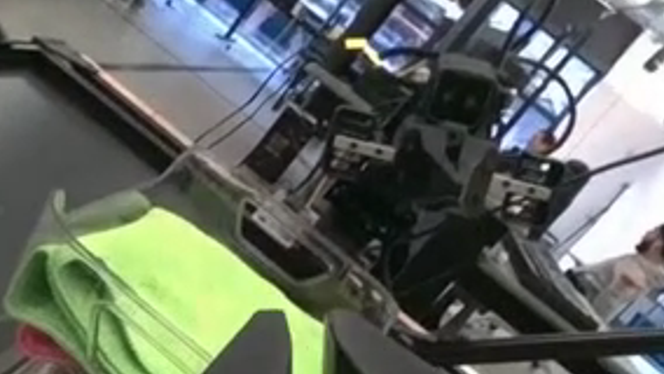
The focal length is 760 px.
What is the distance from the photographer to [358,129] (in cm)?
64.5

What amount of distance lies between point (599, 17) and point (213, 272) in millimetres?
4632

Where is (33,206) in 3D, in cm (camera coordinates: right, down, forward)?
(-19.9, 1.3, 48.5)

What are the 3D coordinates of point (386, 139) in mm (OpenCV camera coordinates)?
(43, -39, 633)

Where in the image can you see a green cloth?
(302, 347)

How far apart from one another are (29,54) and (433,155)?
40.9 centimetres

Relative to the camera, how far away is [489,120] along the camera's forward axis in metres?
0.611

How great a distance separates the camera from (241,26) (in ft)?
15.277

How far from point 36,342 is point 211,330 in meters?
0.073

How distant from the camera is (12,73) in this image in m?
0.674

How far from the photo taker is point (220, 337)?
30.4 centimetres

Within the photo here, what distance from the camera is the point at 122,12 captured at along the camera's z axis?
4204 millimetres

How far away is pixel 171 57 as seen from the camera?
3.928 meters

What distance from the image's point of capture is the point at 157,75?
3.530 meters
